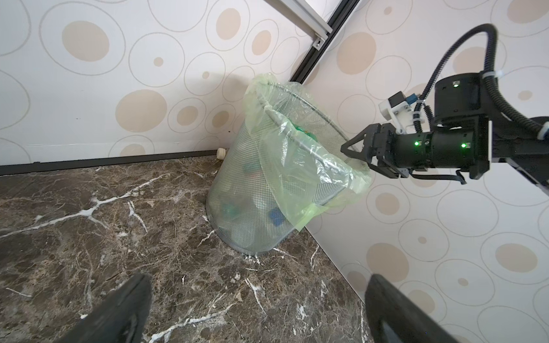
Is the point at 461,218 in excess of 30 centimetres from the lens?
yes
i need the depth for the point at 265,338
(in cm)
39.7
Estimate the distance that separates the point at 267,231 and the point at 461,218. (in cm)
46.3
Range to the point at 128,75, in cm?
37.3
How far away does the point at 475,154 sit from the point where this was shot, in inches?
12.4
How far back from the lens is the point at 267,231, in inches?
17.7
